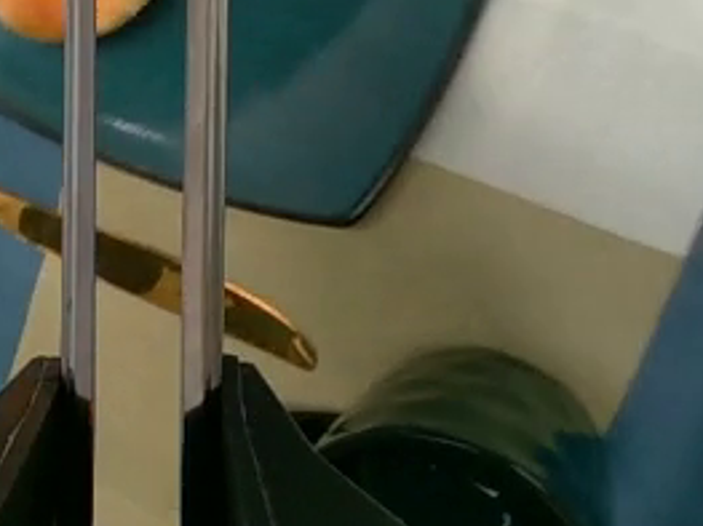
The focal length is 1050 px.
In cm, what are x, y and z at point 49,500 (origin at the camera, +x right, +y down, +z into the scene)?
(-3.5, 2.8, 11.9)

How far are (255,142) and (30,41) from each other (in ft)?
0.27

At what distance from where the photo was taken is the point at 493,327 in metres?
0.33

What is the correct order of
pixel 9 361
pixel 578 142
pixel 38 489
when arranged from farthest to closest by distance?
pixel 9 361
pixel 578 142
pixel 38 489

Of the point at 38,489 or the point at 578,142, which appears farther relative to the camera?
the point at 578,142

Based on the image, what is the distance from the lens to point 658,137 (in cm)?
30.6

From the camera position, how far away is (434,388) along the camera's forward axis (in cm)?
29.0

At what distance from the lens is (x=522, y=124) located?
0.31m

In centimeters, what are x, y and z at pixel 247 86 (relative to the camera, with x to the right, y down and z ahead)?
(-3.2, -5.4, 31.7)

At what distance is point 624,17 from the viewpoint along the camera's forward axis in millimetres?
301

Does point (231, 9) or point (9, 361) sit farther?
point (9, 361)

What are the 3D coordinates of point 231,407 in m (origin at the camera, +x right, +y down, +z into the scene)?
(-0.014, 0.017, 0.121)

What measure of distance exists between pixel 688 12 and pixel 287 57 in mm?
110

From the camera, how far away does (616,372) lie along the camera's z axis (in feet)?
1.06

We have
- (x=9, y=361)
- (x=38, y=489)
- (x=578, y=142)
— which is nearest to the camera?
(x=38, y=489)

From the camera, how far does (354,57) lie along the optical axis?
308 mm

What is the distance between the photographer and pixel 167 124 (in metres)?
0.33

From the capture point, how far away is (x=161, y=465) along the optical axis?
14.65 inches

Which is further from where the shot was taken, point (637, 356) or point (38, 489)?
point (637, 356)

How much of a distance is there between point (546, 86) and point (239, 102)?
90mm

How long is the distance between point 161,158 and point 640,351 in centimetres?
15.6

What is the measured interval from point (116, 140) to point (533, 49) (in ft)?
0.43

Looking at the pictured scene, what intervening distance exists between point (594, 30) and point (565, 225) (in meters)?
0.06
